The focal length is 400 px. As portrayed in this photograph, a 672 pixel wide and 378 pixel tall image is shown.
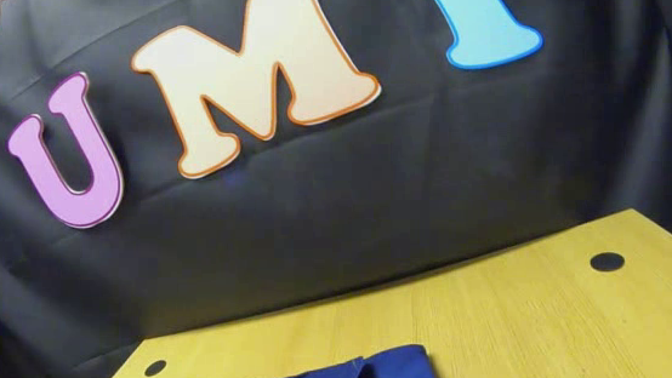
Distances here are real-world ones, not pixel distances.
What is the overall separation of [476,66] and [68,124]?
712 mm

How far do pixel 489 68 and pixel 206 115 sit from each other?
45.9 centimetres

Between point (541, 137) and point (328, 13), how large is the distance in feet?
1.343

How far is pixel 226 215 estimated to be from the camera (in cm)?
66.4

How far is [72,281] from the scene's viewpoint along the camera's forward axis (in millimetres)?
709

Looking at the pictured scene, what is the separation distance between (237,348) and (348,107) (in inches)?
20.55

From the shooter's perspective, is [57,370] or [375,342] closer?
[375,342]

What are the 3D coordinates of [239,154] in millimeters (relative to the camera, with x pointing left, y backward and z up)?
(157, -628, 68)

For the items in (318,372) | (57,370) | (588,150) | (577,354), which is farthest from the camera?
(57,370)

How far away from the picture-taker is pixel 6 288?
28.58 inches

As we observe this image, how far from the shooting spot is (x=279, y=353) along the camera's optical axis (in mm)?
594

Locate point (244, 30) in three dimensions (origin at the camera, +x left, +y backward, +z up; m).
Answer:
(0.139, -0.555, 0.288)

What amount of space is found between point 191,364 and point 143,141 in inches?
19.04

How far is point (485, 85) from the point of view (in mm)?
572

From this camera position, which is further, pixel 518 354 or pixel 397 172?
pixel 397 172

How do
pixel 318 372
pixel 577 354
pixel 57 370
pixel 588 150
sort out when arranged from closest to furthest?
1. pixel 577 354
2. pixel 318 372
3. pixel 588 150
4. pixel 57 370

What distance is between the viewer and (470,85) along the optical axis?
0.575m

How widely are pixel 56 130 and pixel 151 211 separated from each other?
0.275 meters

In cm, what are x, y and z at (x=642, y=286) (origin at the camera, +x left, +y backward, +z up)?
(-43.7, -40.9, -13.0)

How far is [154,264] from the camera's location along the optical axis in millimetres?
700

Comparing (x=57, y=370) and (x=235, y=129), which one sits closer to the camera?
(x=235, y=129)

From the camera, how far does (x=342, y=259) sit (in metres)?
0.686

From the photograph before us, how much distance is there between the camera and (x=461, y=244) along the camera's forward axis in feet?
2.177
